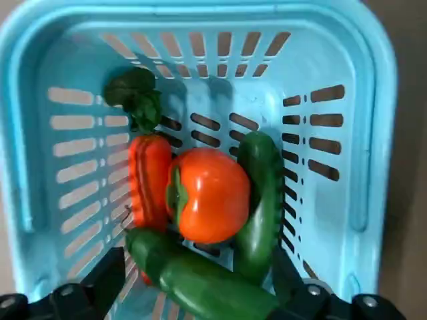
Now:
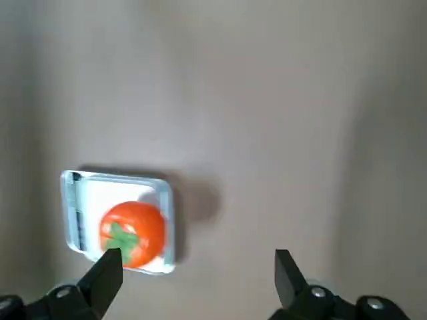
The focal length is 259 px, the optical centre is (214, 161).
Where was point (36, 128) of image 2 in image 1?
out of view
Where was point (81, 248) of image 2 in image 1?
out of view
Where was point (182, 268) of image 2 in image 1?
out of view
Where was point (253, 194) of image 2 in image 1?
out of view
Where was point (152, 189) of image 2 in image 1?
out of view
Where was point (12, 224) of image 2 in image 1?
out of view
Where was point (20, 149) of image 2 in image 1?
out of view
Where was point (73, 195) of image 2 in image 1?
out of view
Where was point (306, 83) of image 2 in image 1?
out of view
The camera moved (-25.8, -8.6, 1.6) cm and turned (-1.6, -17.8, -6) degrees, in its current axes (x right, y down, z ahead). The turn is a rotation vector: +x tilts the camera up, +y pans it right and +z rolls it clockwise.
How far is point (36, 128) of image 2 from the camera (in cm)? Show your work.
Match in image 1: out of view, so can't triangulate
Depth ≈ 45.3 cm
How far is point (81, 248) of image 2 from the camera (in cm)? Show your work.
Match in image 1: out of view, so can't triangulate
Depth ≈ 43.0 cm
